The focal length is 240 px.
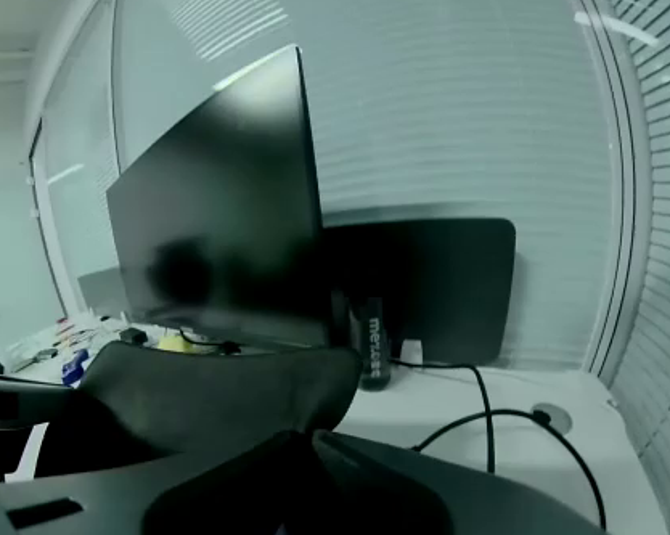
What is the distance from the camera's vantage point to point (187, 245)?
349 mm

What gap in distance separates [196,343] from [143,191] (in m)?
0.36

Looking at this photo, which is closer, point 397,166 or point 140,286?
point 397,166

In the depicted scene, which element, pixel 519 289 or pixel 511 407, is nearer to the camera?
pixel 511 407

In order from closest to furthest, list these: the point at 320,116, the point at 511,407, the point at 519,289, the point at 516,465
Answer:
the point at 516,465 < the point at 511,407 < the point at 519,289 < the point at 320,116

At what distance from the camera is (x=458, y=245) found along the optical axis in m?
0.34

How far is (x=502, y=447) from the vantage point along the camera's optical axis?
21.5 centimetres

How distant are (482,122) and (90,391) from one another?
0.59 meters

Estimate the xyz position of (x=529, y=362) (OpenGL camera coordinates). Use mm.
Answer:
(369, -156, -370)

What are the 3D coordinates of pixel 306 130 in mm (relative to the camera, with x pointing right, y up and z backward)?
(-27, 143, -243)

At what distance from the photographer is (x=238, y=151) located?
0.28 m

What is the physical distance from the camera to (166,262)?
387 millimetres

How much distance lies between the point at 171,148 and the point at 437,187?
427 mm

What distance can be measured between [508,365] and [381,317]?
0.29 m

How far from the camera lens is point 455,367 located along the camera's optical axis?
1.207 ft

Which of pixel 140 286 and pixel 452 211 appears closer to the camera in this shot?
pixel 452 211

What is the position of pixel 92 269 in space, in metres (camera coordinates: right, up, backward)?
(-1.258, 0.060, -0.927)

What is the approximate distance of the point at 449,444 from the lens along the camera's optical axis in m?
0.23

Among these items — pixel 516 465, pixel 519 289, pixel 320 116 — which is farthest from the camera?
pixel 320 116

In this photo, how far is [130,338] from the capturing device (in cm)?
49.7

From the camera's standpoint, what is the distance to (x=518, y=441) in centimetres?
21.9

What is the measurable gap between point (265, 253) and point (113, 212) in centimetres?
51.7

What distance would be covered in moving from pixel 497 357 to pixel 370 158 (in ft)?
1.29
